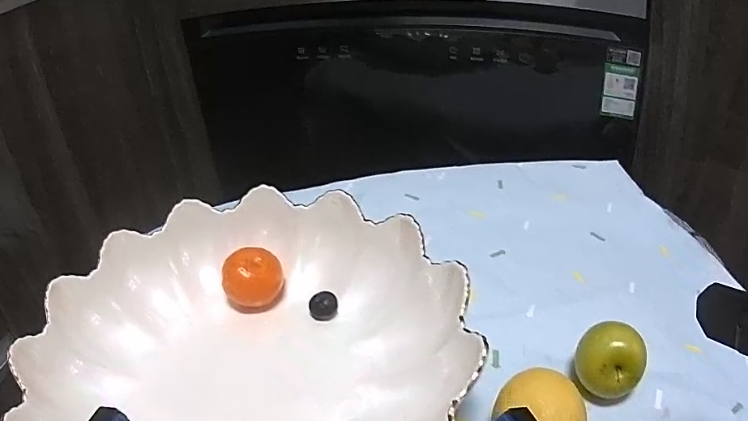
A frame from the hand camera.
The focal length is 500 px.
If the robot picked up the lemon located at (544, 390), it would carry it to the big orange tangerine located at (252, 272) by moving it to the left in the frame.
toward the big orange tangerine located at (252, 272), the camera-relative depth direction for the lemon located at (544, 390): farther
Pushing the tiny dark round fruit located at (324, 302) to the lemon located at (544, 390) moves it, in depth from the camera, closer
Vertical direction in the photo, the lemon located at (544, 390) to the big orange tangerine located at (252, 272): up.
From the green apple located at (612, 350), the spot where the big orange tangerine located at (252, 272) is lies, in the camera's frame, 21.9 cm to the left, 4.6 cm up and 9.9 cm forward.
